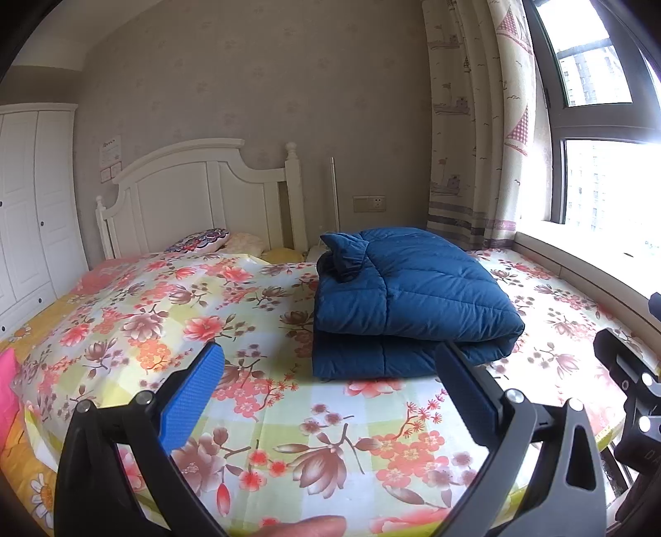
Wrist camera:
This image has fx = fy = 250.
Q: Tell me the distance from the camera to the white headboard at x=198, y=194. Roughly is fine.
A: 1222mm.
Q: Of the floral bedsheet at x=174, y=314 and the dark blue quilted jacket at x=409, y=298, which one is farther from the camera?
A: The floral bedsheet.
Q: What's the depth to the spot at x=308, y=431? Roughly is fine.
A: 197mm.
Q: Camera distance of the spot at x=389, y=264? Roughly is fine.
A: 270mm.
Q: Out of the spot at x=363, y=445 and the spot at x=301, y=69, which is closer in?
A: The spot at x=363, y=445.
